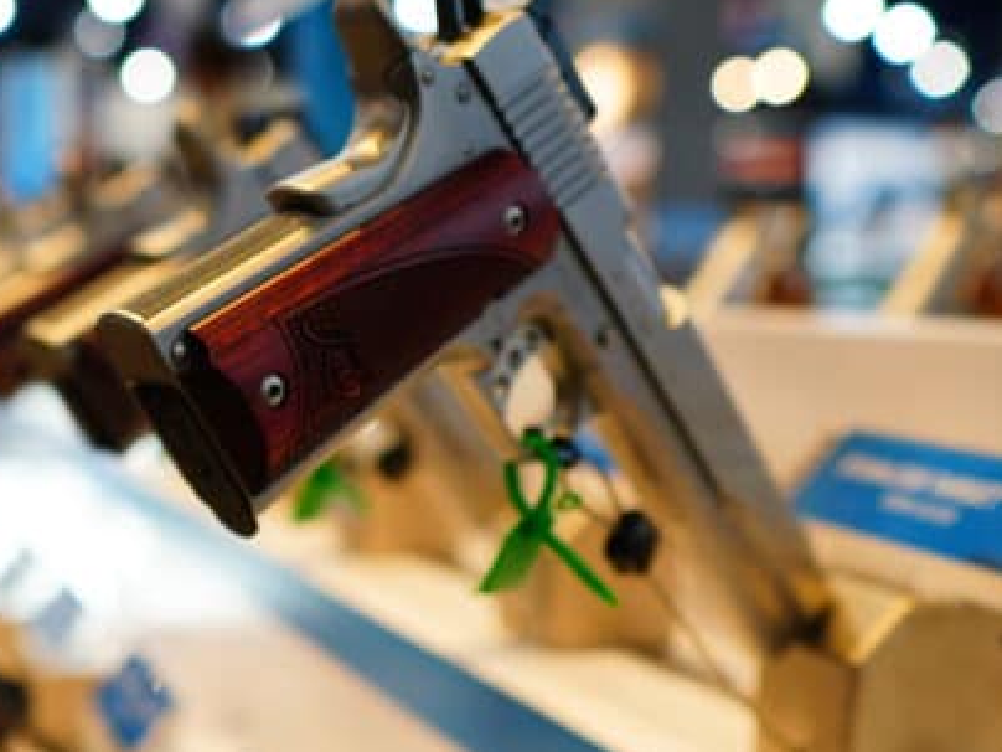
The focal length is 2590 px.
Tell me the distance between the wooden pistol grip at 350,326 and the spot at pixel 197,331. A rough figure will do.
41 millimetres
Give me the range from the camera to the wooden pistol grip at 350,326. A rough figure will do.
496 millimetres
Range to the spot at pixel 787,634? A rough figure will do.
633 millimetres
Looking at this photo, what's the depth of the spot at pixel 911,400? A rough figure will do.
708 millimetres
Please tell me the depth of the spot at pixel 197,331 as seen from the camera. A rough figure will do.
468 millimetres
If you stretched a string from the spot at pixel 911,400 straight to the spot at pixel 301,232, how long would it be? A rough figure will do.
274 millimetres
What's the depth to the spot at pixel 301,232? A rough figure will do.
494 millimetres
